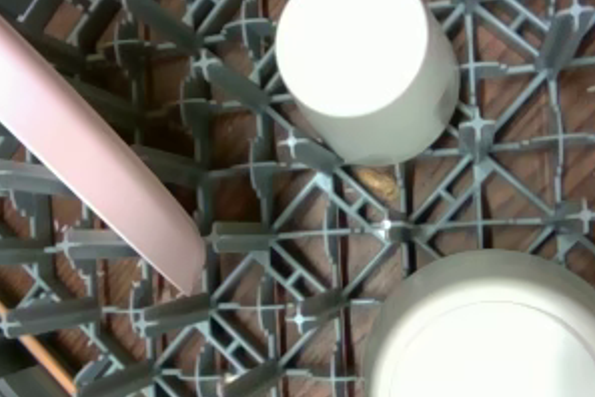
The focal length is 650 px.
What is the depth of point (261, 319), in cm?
35.5
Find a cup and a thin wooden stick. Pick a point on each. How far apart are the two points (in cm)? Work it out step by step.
Cup: at (367, 69), depth ≈ 23.8 cm
Thin wooden stick: at (35, 349), depth ≈ 39.1 cm
Gap in the image plane ≈ 21.4 cm
Depth gap = 39.1 − 23.8 = 15.3 cm
Distance = √(gap in the image plane² + depth gap²) = √(21.4² + 15.3²) = 26.3 cm
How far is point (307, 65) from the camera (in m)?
0.24
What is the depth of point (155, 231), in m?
0.22
